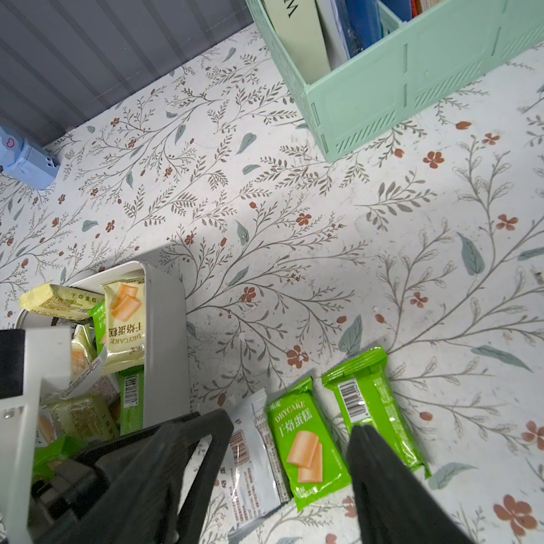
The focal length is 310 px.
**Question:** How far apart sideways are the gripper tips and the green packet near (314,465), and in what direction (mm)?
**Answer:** My estimate is 32 millimeters to the right.

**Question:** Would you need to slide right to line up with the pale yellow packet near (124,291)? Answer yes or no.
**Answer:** no

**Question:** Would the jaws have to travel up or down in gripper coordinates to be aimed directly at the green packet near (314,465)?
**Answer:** In the tool frame, the vertical direction toward the green packet near (314,465) is down.

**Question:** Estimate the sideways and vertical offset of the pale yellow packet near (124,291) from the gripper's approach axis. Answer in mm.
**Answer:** Shift 141 millimeters to the left and 63 millimeters down.

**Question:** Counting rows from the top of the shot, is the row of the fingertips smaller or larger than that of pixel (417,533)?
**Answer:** The row number is smaller for the fingertips.

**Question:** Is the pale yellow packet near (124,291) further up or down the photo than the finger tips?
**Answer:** In the photo, the pale yellow packet near (124,291) appears further up.

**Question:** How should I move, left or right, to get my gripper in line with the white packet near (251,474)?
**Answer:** From what I can see, left.

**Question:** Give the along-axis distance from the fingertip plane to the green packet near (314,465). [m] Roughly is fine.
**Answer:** Approx. 0.08 meters.

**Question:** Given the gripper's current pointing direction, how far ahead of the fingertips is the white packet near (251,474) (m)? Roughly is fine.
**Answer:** About 0.09 meters, forward only.

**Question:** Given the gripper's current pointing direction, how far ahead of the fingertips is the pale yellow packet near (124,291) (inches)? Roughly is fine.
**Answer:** About 7 inches along the axis.

